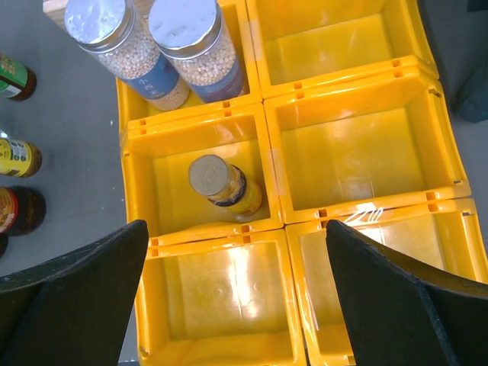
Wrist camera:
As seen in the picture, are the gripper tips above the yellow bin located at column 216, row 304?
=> Yes
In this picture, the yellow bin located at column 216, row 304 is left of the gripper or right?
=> Left
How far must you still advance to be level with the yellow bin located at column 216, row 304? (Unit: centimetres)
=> About 3.4 cm
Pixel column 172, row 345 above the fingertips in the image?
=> No
